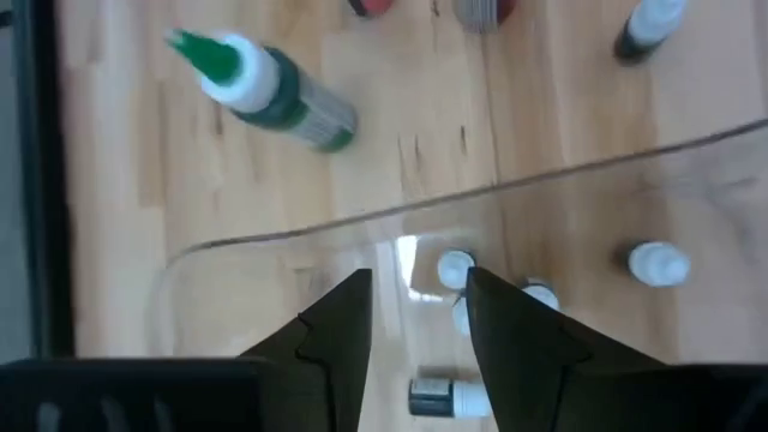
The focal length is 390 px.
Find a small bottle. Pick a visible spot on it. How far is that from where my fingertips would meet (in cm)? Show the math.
Where the fingertips would meet: pixel (423, 288), depth: about 11.0 cm
Small bottle: pixel (255, 79), depth: about 14.8 cm
Ahead = object depth - fingertip depth = 14.8 - 11.0 = 3.8 cm
Right of the fingertips: about -6.1 cm
Down from the fingertips: about -7.3 cm
Distance = sqrt(ahead^2 + right^2 + down^2) = sqrt(3.8^2 + (-6.1)^2 + (-7.3)^2) = 10.2 cm
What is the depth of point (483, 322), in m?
0.091
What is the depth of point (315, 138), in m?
0.205
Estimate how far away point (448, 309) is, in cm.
21.9
